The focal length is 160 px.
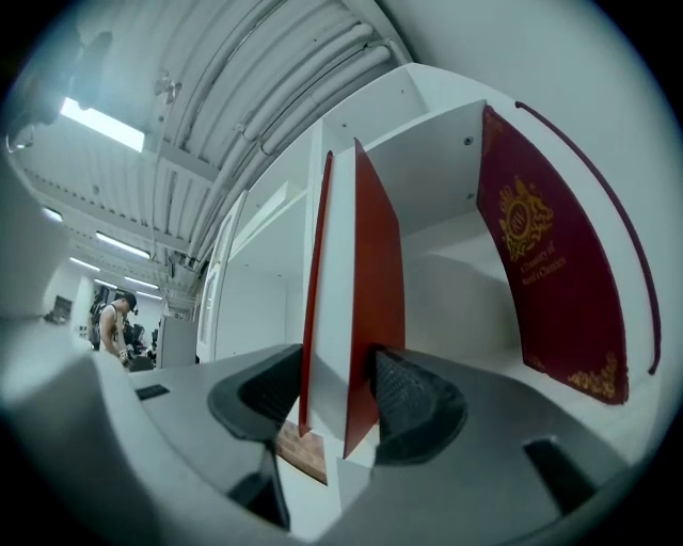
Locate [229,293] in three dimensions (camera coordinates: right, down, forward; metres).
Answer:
(-0.342, 0.078, 0.447)

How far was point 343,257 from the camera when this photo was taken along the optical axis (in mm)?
105

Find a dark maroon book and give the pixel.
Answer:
(555, 268)

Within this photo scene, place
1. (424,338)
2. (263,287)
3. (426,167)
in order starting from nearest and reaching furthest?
(426,167)
(424,338)
(263,287)

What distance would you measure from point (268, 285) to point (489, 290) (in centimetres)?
63.5

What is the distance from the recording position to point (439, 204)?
28.2 cm

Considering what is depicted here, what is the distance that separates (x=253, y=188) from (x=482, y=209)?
72.2 cm

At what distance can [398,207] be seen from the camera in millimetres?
292

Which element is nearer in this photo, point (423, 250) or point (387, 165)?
point (387, 165)

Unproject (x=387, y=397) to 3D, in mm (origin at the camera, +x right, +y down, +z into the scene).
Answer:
(27, 72, 74)

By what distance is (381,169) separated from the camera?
0.22 meters

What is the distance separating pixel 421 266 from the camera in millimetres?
341

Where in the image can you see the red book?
(374, 278)

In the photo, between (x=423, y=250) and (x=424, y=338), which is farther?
(x=423, y=250)

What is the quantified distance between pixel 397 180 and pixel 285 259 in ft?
1.22

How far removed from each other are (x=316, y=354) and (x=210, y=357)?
46.4 cm

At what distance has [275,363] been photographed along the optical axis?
6.8 cm

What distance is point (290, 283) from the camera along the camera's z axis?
0.62 metres

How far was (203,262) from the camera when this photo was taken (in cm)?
241.6
